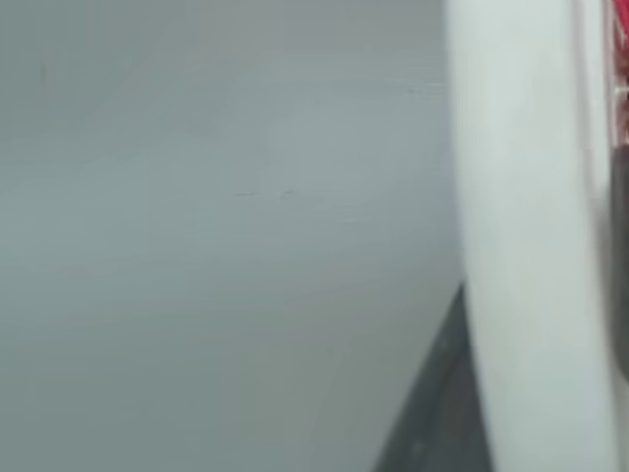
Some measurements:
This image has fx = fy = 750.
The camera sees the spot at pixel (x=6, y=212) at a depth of 15 in.
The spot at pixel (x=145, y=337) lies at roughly 15 in from the camera.
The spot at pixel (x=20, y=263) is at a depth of 15 in.
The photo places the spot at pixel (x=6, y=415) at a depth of 15 in.
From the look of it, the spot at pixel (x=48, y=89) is 15 in from the camera.
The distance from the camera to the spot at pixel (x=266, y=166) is 14 in.
